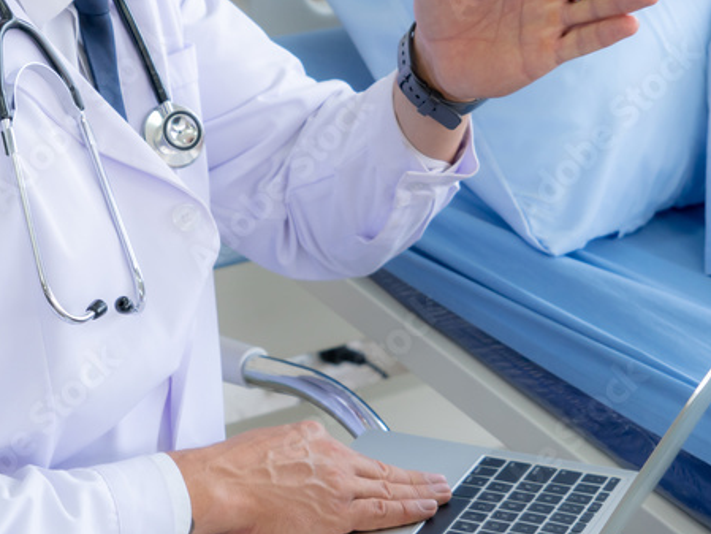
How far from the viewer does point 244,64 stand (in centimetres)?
144

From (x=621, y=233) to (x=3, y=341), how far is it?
0.81 metres

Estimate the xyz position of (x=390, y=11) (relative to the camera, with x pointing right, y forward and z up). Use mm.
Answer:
(42, 1775, 310)

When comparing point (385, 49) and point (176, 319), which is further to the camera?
point (385, 49)

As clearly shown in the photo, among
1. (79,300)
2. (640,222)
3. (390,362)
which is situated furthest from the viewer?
(390,362)

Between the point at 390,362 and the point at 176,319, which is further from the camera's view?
the point at 390,362

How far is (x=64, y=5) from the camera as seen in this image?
45.4 inches

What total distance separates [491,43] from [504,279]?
383 millimetres

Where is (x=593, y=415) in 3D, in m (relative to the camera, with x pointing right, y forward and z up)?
(0.23, 1.45, -0.15)

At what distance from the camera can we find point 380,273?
1738 mm

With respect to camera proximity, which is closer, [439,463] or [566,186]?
[439,463]

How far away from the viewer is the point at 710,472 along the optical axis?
133cm

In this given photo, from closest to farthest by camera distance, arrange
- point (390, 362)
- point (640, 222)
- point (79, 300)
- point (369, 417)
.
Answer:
point (79, 300) < point (369, 417) < point (640, 222) < point (390, 362)

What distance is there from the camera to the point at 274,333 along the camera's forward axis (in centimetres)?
207

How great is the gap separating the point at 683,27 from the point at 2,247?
0.92 metres

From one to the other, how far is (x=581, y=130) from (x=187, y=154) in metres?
0.56

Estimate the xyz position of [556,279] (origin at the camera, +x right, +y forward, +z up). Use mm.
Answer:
(211, 1533, -13)

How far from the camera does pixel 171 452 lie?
111 centimetres

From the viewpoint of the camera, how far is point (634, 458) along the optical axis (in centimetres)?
141

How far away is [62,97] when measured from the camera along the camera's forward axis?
111 cm

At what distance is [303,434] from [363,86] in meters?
0.86

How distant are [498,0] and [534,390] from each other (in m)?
0.45

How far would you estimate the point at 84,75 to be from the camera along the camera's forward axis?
1.20 metres
